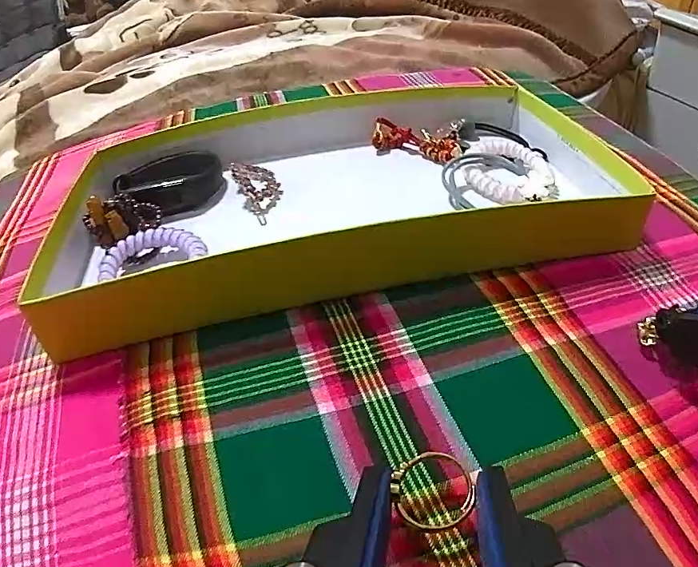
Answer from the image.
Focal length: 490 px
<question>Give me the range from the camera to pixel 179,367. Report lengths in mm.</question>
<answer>Somewhere near 177 mm.</answer>
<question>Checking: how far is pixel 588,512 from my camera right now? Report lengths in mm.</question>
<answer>That's 119 mm.</answer>
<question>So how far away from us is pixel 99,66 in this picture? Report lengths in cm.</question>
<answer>It's roughly 90.6 cm from the lens.</answer>
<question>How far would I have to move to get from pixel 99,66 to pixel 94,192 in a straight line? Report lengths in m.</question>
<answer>Just about 0.871 m.</answer>
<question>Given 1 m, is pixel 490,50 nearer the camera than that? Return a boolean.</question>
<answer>True</answer>
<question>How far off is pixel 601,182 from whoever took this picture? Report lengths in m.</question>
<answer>Its depth is about 0.237 m.</answer>
